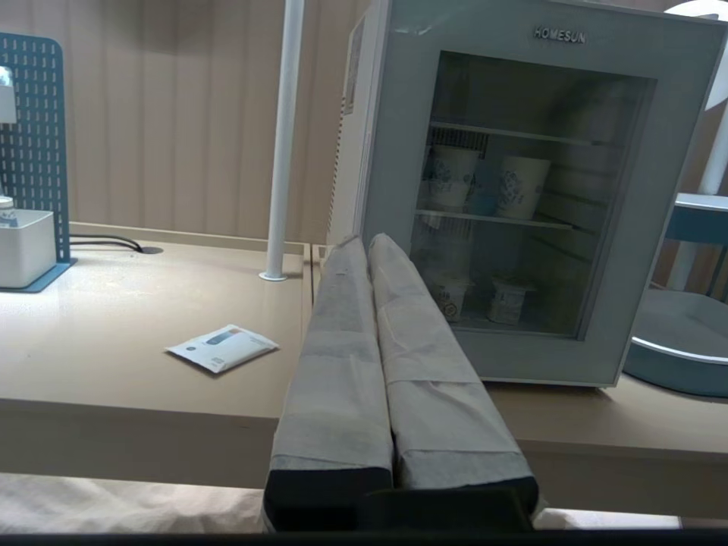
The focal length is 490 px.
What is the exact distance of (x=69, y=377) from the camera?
1.774 ft

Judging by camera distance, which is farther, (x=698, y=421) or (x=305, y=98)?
(x=305, y=98)

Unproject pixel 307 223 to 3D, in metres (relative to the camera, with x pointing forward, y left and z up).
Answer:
(1.179, 0.136, 0.119)

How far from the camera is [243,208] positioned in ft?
3.779

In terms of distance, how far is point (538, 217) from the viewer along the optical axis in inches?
31.88

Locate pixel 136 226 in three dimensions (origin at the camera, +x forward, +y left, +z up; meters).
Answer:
(1.130, 0.536, 0.110)

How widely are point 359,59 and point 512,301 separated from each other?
404mm

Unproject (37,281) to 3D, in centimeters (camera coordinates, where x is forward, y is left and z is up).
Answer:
(79.0, 54.7, -1.4)

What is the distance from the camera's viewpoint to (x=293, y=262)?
109.2cm

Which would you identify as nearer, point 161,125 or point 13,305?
point 13,305

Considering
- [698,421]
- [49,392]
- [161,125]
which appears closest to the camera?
[49,392]

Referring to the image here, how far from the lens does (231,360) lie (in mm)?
628

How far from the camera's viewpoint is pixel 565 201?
0.760m

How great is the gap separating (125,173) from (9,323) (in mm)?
541

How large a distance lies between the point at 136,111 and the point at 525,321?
0.900 meters

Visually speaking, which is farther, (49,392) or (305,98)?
(305,98)

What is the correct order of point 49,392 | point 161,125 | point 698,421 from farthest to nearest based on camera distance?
1. point 161,125
2. point 698,421
3. point 49,392

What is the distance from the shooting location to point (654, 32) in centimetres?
55.5

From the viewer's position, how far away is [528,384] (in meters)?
0.695

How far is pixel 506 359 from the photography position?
2.147 feet

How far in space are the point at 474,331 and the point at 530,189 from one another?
0.785ft

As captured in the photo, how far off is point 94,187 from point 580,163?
0.987 m

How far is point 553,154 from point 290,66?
18.22 inches
